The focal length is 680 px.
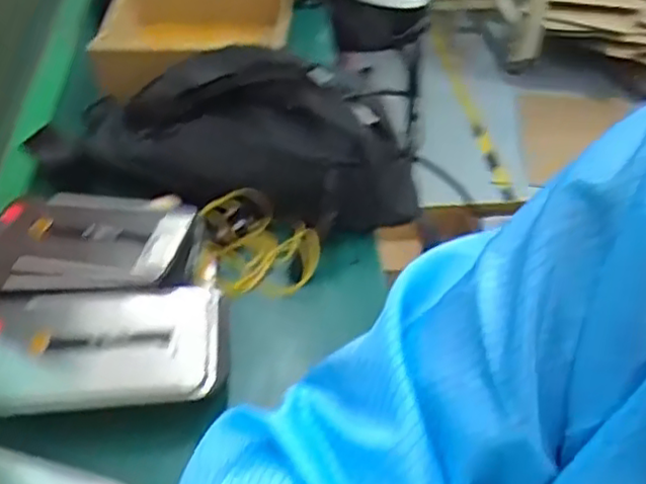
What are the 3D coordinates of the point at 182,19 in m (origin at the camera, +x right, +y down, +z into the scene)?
(-0.179, -0.284, 0.868)

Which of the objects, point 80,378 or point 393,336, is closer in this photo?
point 393,336

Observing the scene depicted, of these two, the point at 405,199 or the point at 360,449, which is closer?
the point at 360,449

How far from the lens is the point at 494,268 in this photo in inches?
11.86

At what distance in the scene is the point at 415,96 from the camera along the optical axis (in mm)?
1834

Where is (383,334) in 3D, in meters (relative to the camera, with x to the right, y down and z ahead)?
(0.029, 0.045, 0.332)

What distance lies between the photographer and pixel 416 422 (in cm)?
29.8

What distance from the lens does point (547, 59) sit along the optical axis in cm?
220.9

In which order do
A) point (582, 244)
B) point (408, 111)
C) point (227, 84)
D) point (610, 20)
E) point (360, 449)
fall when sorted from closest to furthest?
point (582, 244)
point (360, 449)
point (227, 84)
point (408, 111)
point (610, 20)

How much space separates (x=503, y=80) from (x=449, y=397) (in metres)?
2.122

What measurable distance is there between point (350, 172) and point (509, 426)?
30.8 cm

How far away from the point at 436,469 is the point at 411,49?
1.405 meters

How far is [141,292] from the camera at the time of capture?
18.02 inches

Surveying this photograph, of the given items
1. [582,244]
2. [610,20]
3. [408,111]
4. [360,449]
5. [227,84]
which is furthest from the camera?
[610,20]

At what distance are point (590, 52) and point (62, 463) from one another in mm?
2156

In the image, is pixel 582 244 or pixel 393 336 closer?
pixel 582 244

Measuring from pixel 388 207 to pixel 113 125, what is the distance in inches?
10.24

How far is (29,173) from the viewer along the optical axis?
23.92 inches

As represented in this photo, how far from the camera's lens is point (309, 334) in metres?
0.519

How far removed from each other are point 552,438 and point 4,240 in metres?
0.397

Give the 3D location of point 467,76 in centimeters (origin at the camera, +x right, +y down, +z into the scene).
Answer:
(45.7, -52.5, 215.1)

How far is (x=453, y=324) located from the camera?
30.9 cm

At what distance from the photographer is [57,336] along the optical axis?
1.486 ft
